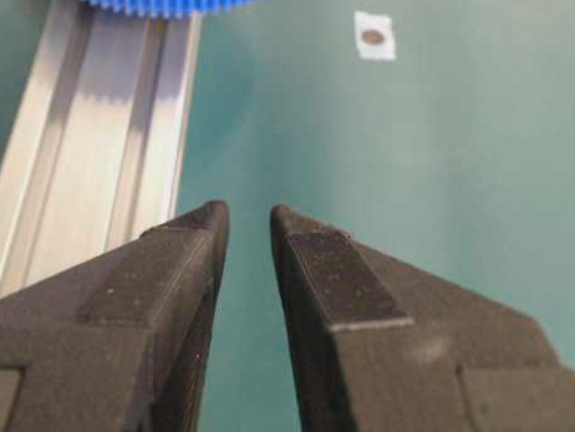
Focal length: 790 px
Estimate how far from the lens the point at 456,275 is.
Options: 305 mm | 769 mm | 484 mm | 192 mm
305 mm
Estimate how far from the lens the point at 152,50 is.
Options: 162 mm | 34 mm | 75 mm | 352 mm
352 mm
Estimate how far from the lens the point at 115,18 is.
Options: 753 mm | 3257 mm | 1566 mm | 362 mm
362 mm
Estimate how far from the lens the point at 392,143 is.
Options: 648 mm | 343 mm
343 mm
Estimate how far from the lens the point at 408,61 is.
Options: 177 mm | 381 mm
381 mm
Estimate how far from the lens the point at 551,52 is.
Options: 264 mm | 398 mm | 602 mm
398 mm
